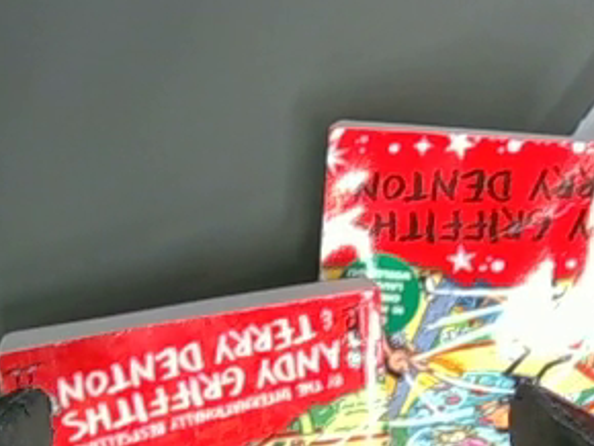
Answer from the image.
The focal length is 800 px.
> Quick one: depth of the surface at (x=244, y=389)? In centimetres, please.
Depth: 26.7 centimetres.
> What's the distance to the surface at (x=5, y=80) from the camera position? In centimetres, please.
The camera is 24.9 centimetres from the surface at (x=5, y=80).
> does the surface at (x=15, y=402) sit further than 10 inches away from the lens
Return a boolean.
False
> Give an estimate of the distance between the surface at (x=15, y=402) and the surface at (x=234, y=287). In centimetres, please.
My estimate is 16.5 centimetres.
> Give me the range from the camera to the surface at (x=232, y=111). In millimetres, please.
282 millimetres or so.
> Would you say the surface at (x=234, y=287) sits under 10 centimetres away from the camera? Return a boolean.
False
